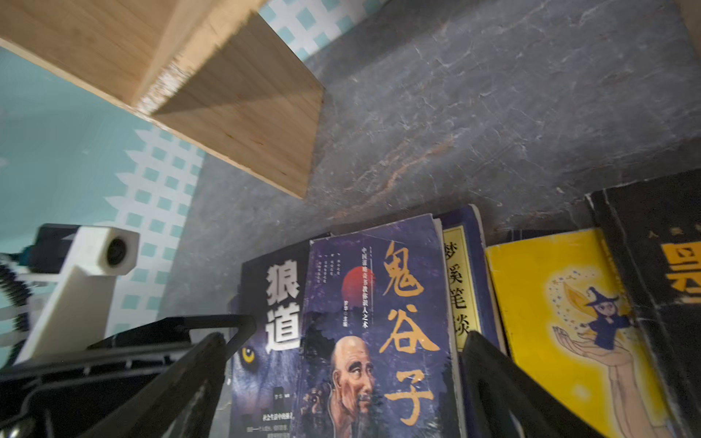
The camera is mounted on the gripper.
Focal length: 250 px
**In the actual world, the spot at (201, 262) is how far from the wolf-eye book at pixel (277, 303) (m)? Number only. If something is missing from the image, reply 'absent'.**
0.305

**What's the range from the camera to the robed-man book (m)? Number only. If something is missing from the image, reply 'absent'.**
0.219

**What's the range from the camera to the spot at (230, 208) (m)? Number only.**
0.507

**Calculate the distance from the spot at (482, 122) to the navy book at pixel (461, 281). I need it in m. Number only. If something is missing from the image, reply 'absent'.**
0.150

